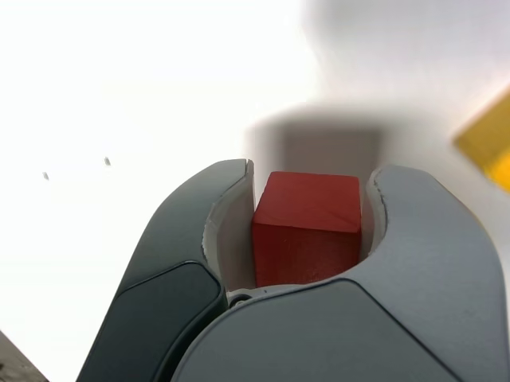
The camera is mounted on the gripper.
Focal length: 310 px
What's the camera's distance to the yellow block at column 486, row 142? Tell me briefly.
14.8cm from the camera.
